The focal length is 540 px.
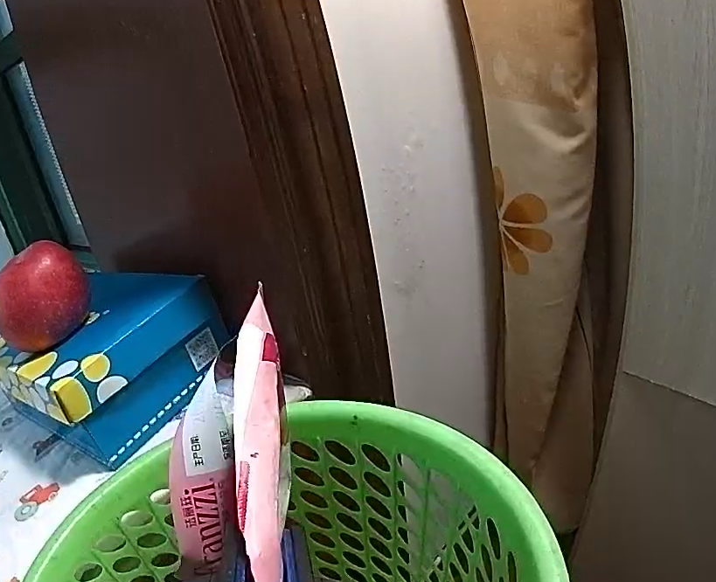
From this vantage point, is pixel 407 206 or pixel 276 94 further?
pixel 407 206

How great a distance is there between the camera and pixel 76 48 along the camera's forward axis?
39.2 cm

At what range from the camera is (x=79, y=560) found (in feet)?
0.785

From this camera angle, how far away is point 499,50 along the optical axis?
1.655 feet

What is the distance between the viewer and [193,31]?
1.035 ft

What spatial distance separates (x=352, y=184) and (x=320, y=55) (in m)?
0.101

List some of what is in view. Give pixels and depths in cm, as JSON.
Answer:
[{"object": "pink snack wrapper", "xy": [260, 459], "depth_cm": 11.2}, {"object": "basket", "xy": [434, 476], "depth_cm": 28.3}]

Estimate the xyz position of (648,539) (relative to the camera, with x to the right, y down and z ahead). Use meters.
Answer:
(0.375, 0.276, 0.545)

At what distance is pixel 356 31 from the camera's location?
1.399 ft

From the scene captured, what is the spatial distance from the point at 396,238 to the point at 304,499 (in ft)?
0.878

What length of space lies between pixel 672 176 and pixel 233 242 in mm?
361

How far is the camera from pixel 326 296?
409 mm

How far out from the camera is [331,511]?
13.14 inches

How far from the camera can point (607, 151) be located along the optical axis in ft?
1.975

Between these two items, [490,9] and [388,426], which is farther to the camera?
[490,9]

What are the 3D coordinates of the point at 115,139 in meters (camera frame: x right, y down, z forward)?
(-0.200, -0.140, 0.421)

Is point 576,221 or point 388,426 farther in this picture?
point 576,221

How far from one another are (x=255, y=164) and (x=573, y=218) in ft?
1.218
